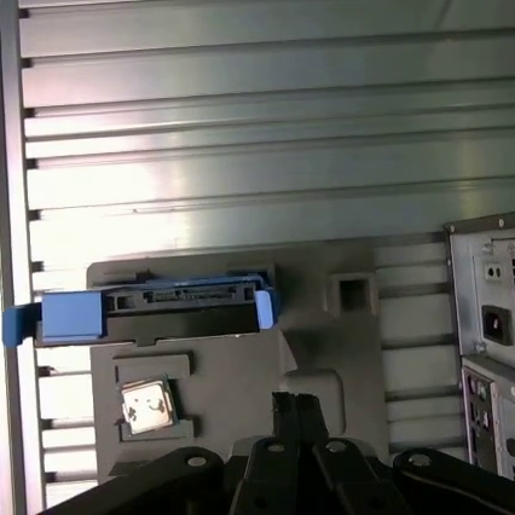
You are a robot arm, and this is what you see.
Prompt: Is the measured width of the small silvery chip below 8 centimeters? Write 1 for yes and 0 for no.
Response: 1

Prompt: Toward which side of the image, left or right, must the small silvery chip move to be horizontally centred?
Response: Right

